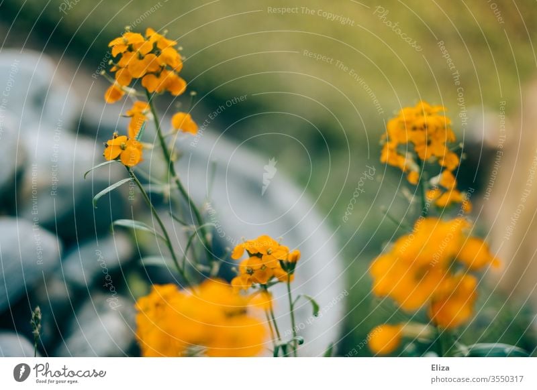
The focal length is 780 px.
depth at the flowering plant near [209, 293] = 40.3 cm.
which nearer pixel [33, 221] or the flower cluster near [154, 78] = The flower cluster near [154, 78].
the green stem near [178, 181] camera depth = 37.3 cm.
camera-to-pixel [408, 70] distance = 51.0 cm.
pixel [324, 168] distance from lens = 51.2 cm.
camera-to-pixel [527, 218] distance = 49.4 cm.
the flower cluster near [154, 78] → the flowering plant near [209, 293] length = 11.6 cm.
